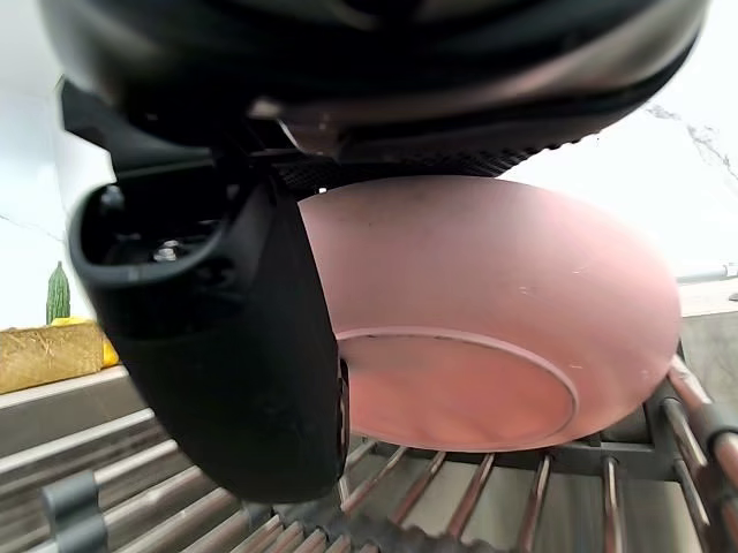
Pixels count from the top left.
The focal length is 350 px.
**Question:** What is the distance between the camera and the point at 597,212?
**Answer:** I'd estimate 110 mm.

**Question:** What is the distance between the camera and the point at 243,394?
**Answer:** I'd estimate 61 mm.

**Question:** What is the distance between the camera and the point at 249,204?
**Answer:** I'd estimate 53 mm.

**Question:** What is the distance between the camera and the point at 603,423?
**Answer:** I'd estimate 131 mm.

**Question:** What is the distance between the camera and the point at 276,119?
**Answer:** I'd estimate 53 mm.

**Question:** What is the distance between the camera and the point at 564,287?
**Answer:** I'd estimate 107 mm.

